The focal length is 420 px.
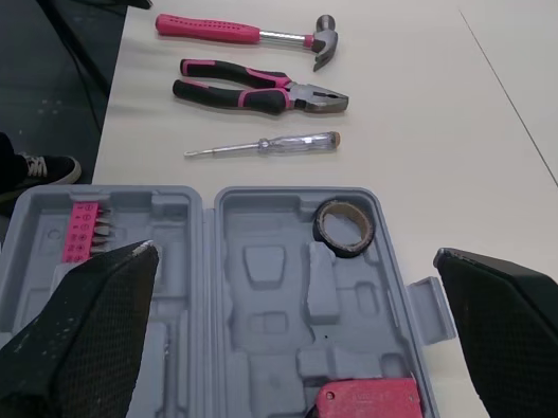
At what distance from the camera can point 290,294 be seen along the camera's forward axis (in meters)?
0.266

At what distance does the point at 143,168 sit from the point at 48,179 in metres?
0.922

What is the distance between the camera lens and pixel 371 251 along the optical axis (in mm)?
288

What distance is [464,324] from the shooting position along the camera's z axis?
89mm

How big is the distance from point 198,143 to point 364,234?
151 millimetres

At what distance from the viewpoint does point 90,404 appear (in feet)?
0.202

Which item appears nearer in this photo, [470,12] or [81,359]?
[81,359]

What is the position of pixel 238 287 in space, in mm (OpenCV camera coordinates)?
(-26, 51, 263)

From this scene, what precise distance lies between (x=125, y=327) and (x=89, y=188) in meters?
0.218

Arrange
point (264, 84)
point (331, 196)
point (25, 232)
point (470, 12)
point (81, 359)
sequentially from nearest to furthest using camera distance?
point (81, 359)
point (25, 232)
point (331, 196)
point (264, 84)
point (470, 12)

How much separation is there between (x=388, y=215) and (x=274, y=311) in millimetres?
125

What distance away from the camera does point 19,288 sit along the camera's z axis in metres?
0.235

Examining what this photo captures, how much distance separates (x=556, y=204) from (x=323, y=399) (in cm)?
28.3

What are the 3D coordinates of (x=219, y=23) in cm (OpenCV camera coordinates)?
(-5.8, -18.0, 40.6)

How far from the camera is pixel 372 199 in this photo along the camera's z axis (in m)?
0.304

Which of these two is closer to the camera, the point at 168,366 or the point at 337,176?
the point at 168,366

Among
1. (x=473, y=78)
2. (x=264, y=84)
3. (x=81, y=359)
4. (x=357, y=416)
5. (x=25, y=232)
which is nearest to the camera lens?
(x=81, y=359)

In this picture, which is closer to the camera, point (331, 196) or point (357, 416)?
point (357, 416)

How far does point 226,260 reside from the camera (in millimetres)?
271

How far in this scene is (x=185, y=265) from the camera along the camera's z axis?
262 millimetres

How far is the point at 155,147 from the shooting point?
0.328 m

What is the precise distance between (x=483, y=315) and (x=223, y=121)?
304mm

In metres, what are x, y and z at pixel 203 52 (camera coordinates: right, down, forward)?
(-0.073, -0.151, 0.404)
